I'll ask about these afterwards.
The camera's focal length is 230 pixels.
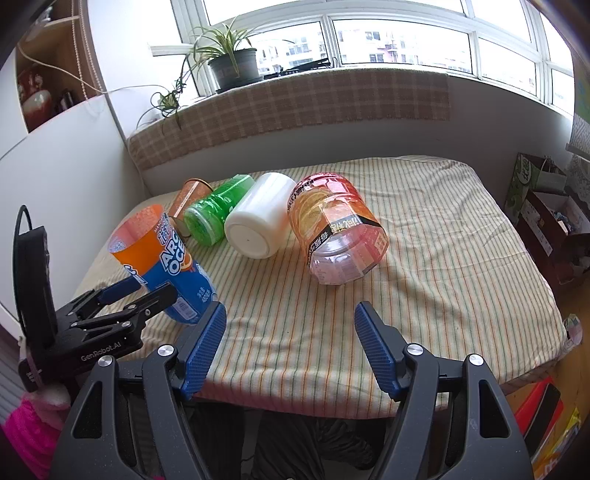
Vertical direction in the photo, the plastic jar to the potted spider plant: up.
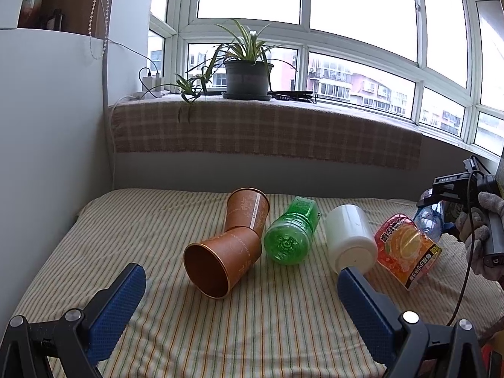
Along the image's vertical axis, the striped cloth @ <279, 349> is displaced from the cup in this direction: down.
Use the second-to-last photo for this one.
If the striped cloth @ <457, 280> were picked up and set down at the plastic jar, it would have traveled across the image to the left.
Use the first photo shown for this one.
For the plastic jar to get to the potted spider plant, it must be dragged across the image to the left.
